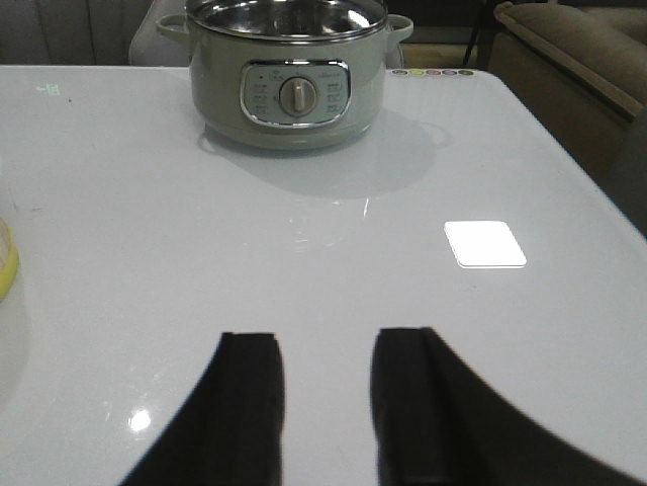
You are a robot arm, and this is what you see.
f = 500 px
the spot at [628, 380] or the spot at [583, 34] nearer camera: spot at [628, 380]
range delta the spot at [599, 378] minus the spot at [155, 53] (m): -0.50
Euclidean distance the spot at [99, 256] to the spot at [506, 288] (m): 0.37
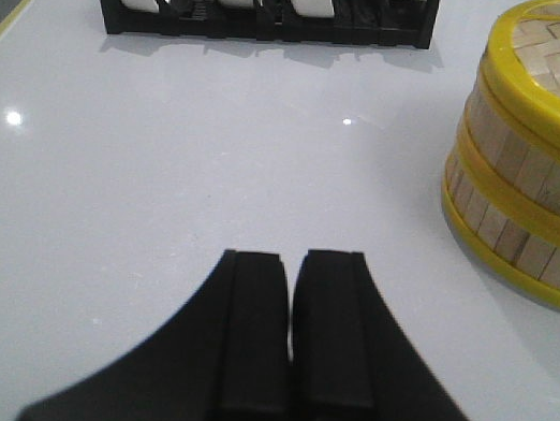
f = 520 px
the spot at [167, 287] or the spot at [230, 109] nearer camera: spot at [167, 287]
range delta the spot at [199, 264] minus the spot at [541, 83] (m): 0.08
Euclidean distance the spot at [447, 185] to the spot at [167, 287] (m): 0.24
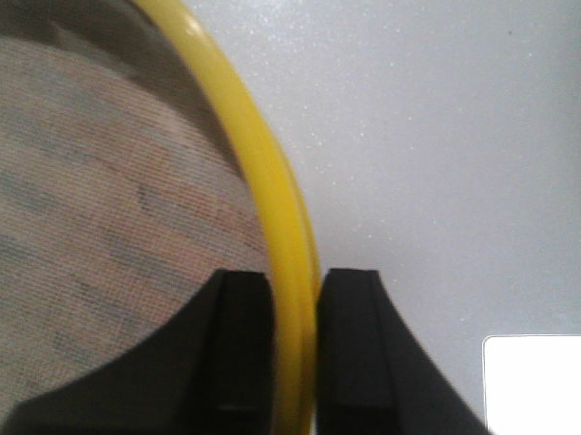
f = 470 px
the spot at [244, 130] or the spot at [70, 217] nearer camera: spot at [244, 130]
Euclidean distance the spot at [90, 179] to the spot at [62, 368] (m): 0.05
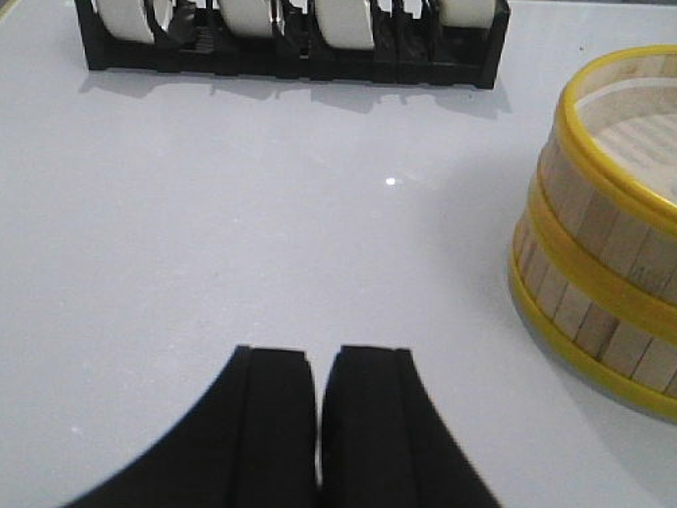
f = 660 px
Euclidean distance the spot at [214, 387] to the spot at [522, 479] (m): 0.29
